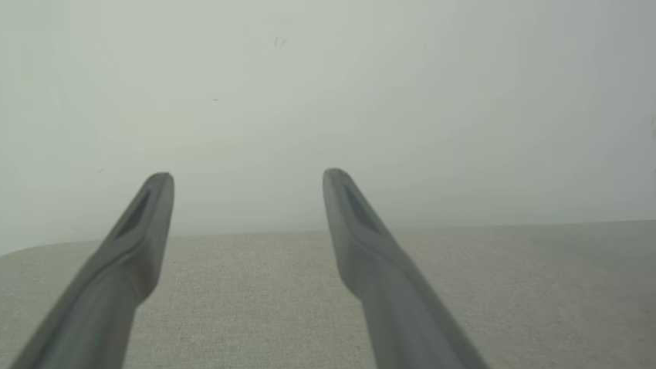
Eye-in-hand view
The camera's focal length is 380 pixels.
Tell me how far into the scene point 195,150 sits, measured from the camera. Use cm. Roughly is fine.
63
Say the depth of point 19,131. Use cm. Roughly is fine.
56
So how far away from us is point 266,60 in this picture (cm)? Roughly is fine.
59
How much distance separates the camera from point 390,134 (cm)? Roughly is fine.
68
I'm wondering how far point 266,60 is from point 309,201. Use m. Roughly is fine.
0.27
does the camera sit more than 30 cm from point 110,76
Yes.
